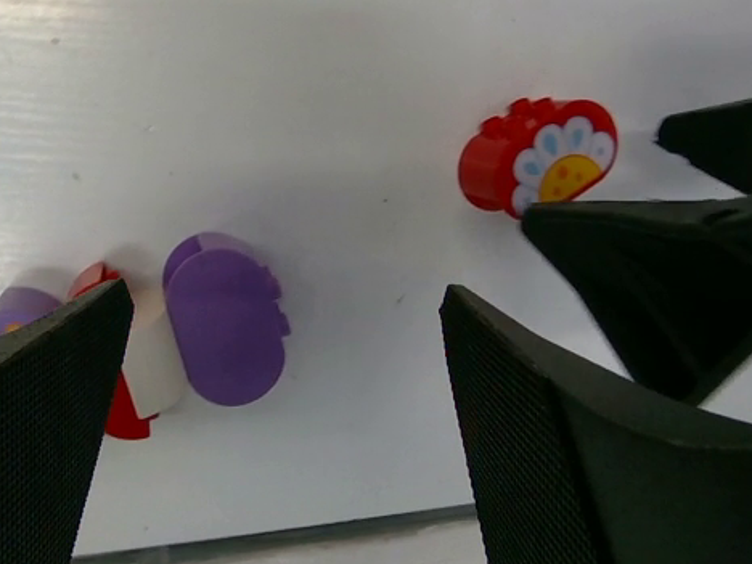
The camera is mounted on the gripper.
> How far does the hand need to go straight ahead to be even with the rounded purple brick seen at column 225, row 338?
That'd be 3 centimeters.
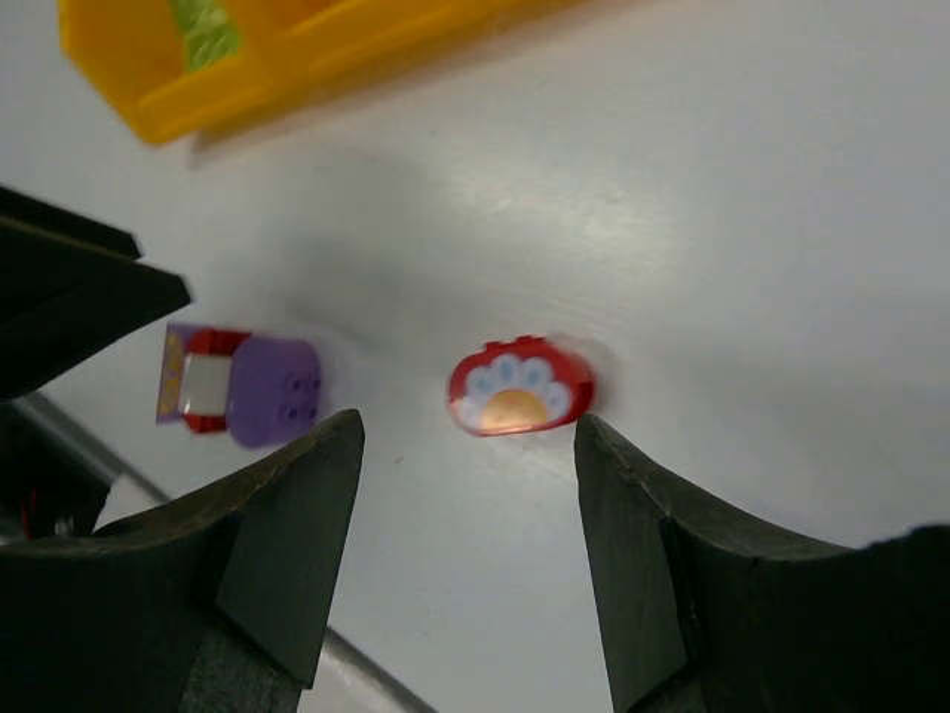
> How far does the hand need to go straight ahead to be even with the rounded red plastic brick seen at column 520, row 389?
That'd be 7 centimeters.
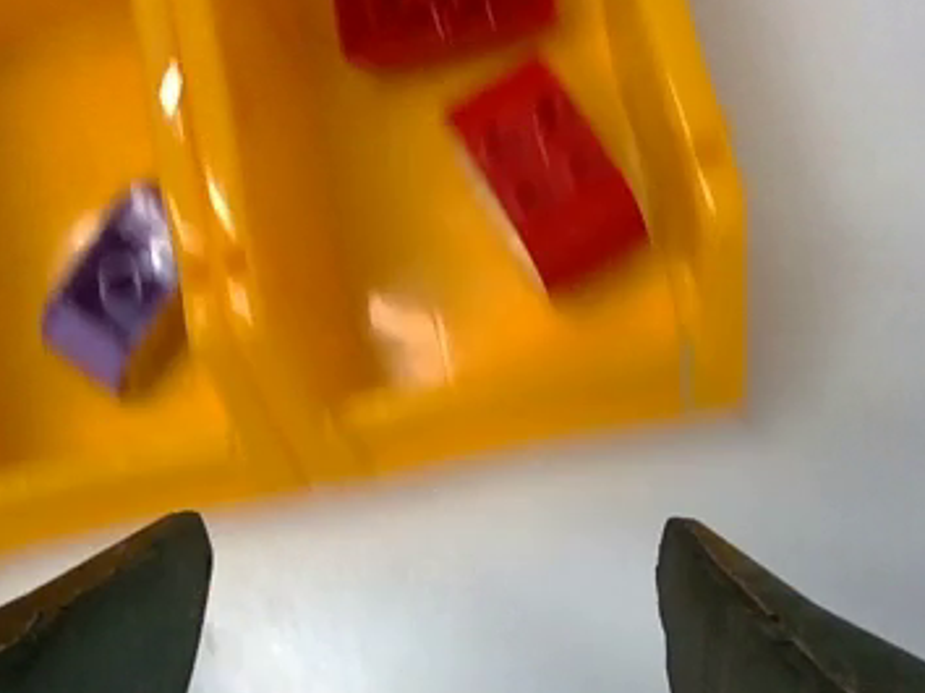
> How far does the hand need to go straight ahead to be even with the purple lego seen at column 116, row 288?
That'd be 14 centimeters.
